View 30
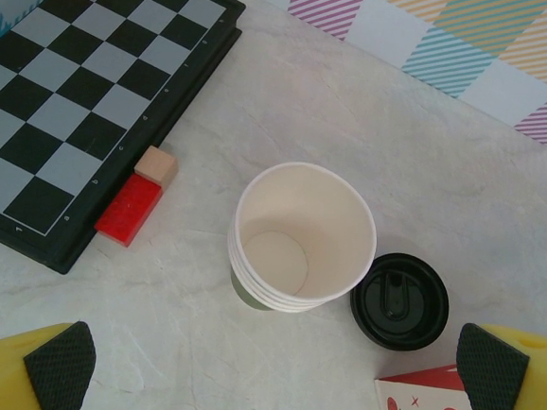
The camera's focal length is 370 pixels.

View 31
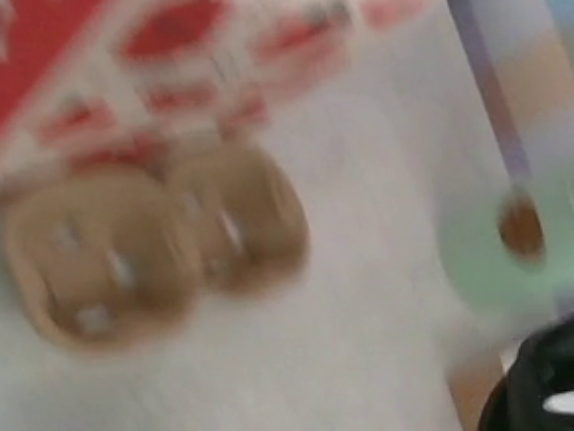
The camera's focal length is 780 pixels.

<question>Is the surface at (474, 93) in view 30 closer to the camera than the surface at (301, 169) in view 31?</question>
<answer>Yes</answer>
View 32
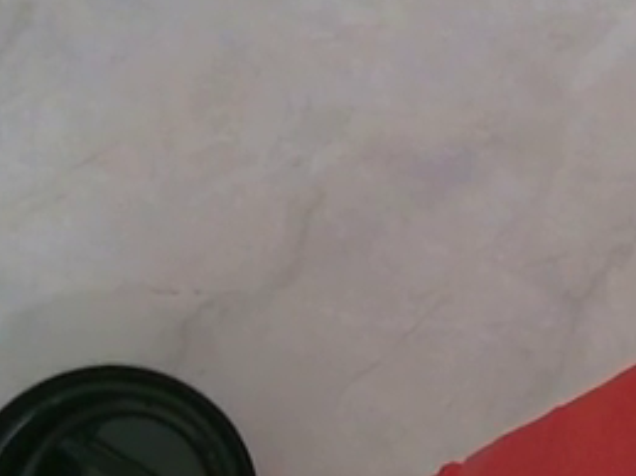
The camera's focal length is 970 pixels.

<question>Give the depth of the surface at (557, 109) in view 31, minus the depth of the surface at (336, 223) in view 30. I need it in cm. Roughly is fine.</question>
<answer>59 cm</answer>
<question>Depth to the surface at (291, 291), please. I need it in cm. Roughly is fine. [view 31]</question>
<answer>57 cm</answer>
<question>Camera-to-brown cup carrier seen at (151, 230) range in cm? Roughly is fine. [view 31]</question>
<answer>47 cm</answer>
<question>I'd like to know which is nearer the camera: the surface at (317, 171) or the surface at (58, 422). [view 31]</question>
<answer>The surface at (58, 422)</answer>
